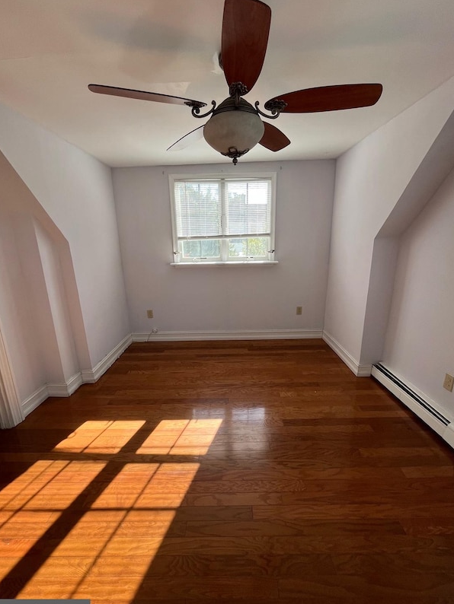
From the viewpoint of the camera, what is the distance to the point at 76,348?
8.27 feet

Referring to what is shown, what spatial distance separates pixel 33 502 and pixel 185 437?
2.97 ft

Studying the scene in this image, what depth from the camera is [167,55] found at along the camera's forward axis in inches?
50.0

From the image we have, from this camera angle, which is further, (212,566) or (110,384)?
(110,384)

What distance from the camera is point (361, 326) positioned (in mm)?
2512

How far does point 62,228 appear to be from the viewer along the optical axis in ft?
7.16

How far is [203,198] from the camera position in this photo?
10.4ft

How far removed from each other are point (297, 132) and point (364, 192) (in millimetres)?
840

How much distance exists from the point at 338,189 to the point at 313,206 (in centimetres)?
32

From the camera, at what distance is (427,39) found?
1.18 meters

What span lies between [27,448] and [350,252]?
329 centimetres

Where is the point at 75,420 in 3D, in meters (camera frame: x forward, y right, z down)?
(2.05, -1.24, 0.97)

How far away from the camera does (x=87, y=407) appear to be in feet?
7.25

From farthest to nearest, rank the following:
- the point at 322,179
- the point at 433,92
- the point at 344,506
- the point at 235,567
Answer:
the point at 322,179 > the point at 433,92 > the point at 344,506 > the point at 235,567

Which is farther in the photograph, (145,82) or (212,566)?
(145,82)

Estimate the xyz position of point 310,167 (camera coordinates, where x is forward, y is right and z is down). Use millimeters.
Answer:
(3056, 991, -1584)

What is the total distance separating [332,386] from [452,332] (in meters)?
1.04

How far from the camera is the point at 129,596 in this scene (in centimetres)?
100

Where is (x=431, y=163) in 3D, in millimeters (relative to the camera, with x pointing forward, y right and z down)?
(1722, 1370, -920)

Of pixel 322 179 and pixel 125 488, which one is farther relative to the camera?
pixel 322 179

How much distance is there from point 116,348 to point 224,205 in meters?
2.21

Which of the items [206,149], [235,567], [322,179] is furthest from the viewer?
[322,179]

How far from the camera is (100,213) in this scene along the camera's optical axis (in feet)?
9.34
